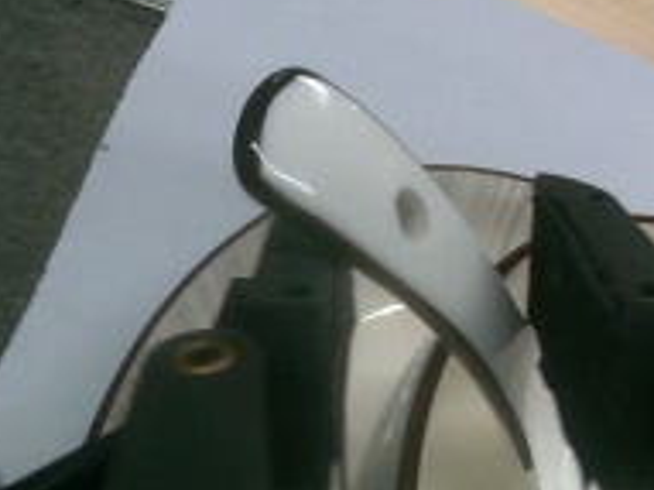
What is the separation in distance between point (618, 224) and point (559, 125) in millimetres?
168

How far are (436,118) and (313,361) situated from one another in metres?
0.161

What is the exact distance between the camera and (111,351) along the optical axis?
0.162 metres

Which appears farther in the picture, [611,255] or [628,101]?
[628,101]

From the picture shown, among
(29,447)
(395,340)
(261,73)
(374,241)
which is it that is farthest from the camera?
(261,73)

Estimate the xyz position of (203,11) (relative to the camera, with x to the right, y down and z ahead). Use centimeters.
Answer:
(-3.7, -7.0, 22.0)

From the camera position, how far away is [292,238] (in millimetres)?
90

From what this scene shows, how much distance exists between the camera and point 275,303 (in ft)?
0.256

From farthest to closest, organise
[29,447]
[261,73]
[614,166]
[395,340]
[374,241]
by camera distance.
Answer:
1. [614,166]
2. [261,73]
3. [395,340]
4. [29,447]
5. [374,241]

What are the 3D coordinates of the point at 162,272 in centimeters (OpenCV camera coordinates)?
(-3.8, 0.6, 17.5)

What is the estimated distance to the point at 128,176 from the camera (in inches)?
7.28

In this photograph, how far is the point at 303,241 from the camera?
9.0cm

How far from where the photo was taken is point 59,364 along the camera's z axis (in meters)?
0.157

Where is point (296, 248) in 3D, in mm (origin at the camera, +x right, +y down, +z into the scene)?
(-3, 0, 88)

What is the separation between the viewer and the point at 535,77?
252 millimetres

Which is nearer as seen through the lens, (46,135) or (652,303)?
(652,303)

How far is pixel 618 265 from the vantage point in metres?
0.078

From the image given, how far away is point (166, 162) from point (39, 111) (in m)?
0.883

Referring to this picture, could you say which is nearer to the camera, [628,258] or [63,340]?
[628,258]

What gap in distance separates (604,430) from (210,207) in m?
0.128

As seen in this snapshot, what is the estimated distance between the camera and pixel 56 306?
16.3 centimetres

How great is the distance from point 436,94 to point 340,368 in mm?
165
